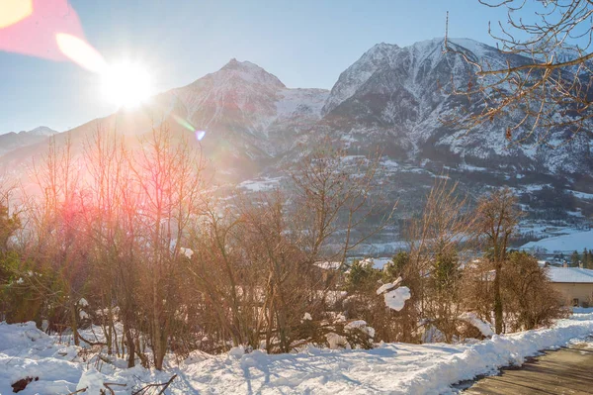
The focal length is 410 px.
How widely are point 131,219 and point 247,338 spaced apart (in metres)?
4.03

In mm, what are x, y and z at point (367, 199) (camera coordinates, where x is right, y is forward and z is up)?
(2401, 14023, -67)

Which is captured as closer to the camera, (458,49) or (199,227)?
(458,49)

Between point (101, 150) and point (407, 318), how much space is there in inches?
485

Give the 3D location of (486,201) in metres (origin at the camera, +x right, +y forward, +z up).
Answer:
(10.13, 21.97, -0.21)

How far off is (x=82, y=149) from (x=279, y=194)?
5.48m

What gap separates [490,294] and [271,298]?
19.6 metres

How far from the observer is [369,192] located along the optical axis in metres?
13.5

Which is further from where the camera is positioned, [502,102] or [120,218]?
[120,218]

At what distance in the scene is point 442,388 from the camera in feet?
19.7

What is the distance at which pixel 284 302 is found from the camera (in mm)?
10641

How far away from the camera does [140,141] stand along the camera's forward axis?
403 inches

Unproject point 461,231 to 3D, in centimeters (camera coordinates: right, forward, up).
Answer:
(592, 1484, -121)

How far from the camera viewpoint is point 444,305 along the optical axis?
2053cm

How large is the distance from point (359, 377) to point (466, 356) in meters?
2.13

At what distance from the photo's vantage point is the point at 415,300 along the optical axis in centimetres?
1628

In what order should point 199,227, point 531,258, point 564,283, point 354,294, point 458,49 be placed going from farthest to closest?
point 564,283, point 531,258, point 354,294, point 199,227, point 458,49

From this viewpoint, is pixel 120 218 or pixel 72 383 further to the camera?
pixel 120 218

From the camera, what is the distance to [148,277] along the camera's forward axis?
30.2 ft

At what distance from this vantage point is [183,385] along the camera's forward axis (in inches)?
276

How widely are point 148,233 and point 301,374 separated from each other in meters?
5.10

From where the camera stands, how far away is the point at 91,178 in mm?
11594

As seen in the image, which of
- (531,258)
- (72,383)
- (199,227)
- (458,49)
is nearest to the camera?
(458,49)
